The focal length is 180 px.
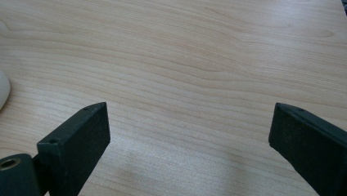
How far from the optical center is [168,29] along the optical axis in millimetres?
183

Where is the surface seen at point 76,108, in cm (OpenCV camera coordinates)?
(-7.2, 0.8, 13.2)

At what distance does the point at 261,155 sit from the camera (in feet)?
0.376

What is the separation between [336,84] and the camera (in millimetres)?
147

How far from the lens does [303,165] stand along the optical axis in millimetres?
75

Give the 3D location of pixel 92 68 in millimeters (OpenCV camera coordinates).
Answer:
(-69, -26, 154)

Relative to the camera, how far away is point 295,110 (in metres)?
0.081

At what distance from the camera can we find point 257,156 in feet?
0.375

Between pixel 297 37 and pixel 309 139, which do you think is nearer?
pixel 309 139

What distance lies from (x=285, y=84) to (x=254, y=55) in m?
0.038

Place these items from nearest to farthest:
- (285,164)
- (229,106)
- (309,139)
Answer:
1. (309,139)
2. (285,164)
3. (229,106)

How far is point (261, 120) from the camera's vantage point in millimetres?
128

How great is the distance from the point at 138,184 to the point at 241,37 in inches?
6.37

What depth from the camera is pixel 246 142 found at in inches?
4.70

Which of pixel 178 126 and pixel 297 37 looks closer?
pixel 178 126

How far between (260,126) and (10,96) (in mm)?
191

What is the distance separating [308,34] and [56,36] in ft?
0.846
